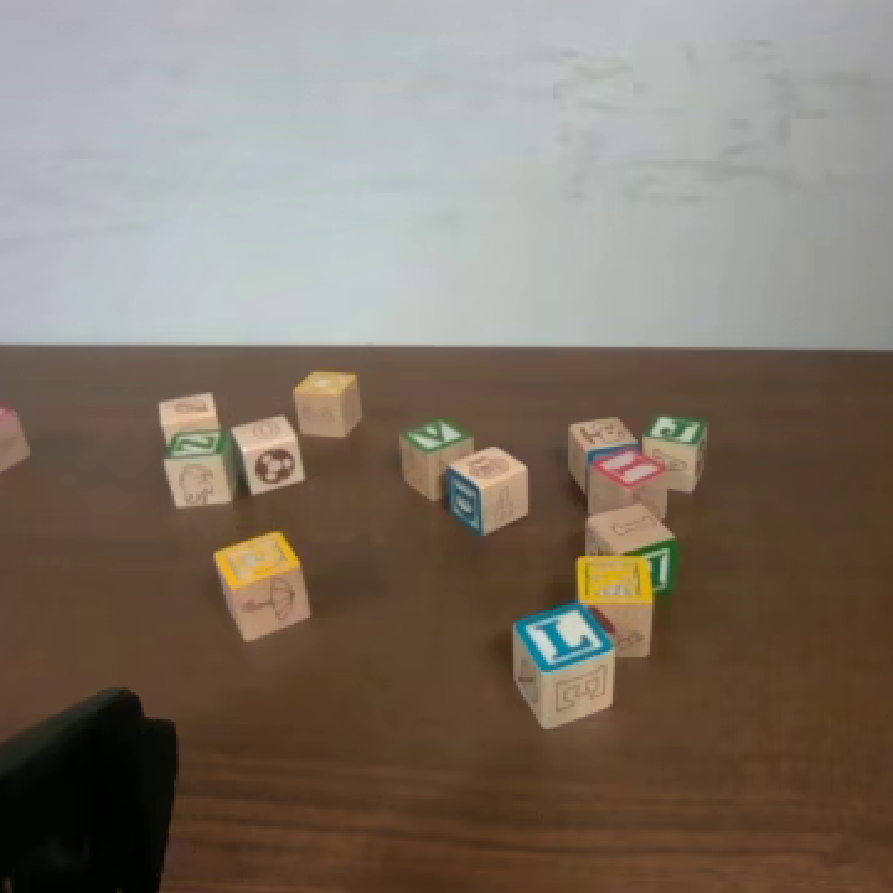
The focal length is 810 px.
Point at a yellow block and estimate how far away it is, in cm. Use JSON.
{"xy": [259, 559], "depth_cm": 34.7}
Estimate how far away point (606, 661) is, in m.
0.299
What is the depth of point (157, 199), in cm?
57.7
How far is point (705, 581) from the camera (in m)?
0.376
